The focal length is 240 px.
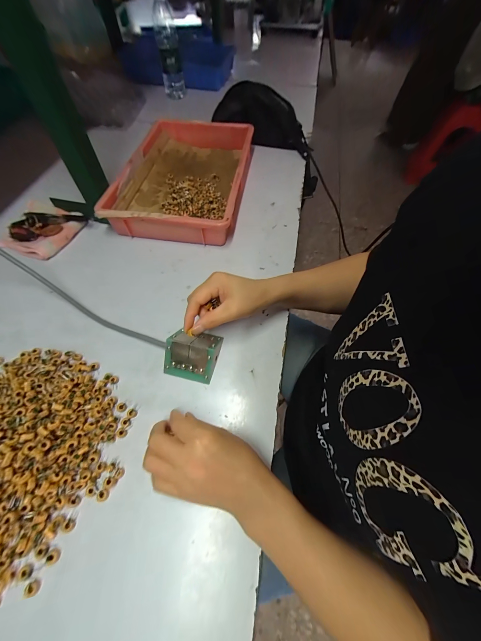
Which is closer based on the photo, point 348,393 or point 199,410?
point 348,393

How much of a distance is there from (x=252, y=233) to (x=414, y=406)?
1.322 ft

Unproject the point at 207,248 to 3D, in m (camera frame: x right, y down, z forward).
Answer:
(-0.064, -0.140, 0.465)

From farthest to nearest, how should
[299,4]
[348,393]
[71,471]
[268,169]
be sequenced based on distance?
[299,4] → [268,169] → [71,471] → [348,393]

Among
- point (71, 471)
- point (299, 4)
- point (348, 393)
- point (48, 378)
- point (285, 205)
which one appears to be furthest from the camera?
point (299, 4)

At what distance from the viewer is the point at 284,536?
0.707 feet

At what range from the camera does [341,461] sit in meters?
0.225

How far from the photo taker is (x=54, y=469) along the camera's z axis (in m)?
0.266

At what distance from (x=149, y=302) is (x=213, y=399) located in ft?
0.667

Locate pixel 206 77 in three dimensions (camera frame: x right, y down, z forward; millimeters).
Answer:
(-117, -846, 839)

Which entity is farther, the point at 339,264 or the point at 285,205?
the point at 285,205

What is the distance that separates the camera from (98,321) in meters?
0.381

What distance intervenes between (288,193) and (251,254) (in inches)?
8.75

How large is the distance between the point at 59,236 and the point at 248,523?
54.7 cm

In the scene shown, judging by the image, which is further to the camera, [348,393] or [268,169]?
[268,169]

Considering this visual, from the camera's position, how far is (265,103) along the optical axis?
23.51 inches

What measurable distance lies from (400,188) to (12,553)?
91.97 inches

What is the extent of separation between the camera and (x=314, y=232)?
1.524 metres

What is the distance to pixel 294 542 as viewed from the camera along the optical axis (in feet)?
0.700

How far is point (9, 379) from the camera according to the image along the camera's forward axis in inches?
12.53

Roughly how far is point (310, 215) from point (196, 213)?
1.300m

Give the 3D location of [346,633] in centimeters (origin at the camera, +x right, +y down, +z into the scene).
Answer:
(8.8, 25.7, 19.8)

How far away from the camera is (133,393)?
33.0 centimetres
